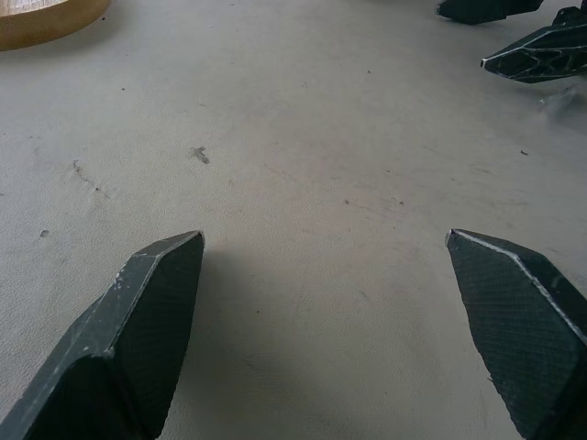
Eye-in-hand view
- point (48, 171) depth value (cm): 11.7
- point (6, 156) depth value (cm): 11.9
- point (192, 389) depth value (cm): 8.4
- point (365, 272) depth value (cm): 11.0
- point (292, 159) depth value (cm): 13.6
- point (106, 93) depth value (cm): 14.6
